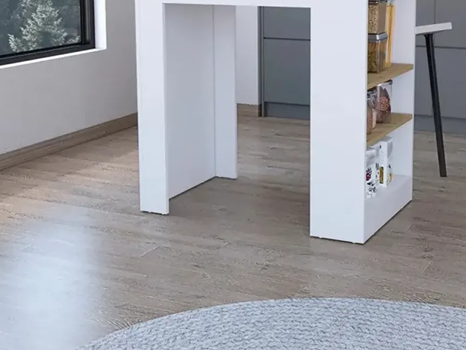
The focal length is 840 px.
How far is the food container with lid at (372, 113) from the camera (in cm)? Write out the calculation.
Edges: (372, 88), (372, 131)
Real size ≈ 16.0 cm
Apparent size = 131 - 88 = 43 px
Depth = focal length × real size / apparent size = 840 × 16.0 / 43 = 312.6 cm
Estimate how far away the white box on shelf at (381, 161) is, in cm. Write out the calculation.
Edges: (382, 139), (388, 185)
Real size ≈ 17.5 cm
Apparent size = √((388 - 382)² + (185 - 139)²) = 46 px
Depth = focal length × real size / apparent size = 840 × 17.5 / 46 = 319.6 cm
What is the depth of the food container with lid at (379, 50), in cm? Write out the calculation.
Edges: (377, 33), (377, 73)
Real size ≈ 14.4 cm
Apparent size = 73 - 33 = 40 px
Depth = focal length × real size / apparent size = 840 × 14.4 / 40 = 302.4 cm
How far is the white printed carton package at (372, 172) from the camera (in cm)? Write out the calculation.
Edges: (371, 147), (371, 197)
Real size ≈ 18.0 cm
Apparent size = 197 - 147 = 50 px
Depth = focal length × real size / apparent size = 840 × 18.0 / 50 = 302.4 cm
